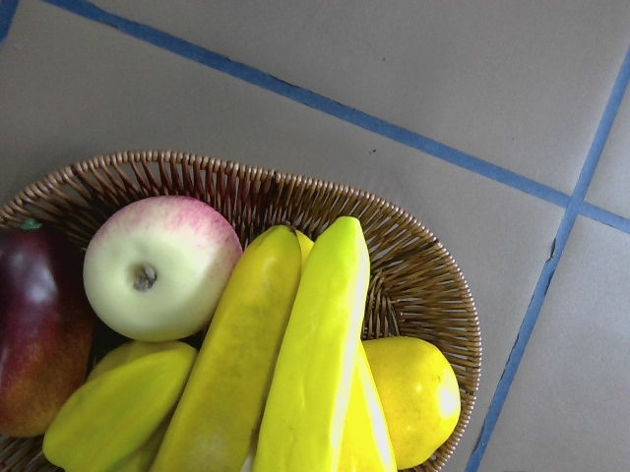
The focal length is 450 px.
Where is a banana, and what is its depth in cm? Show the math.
Location: (211, 433)
Endpoints: (203, 342), (272, 370)
Size in the image = √((272 − 203)² + (370 − 342)²) = 74 px
Physical size ≈ 3.6 cm
Depth = focal length × physical size ÷ size in the image = 450 × 3.6 ÷ 74 = 21.9 cm
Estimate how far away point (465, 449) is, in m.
0.346
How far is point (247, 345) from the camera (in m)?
0.211
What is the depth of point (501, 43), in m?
0.317
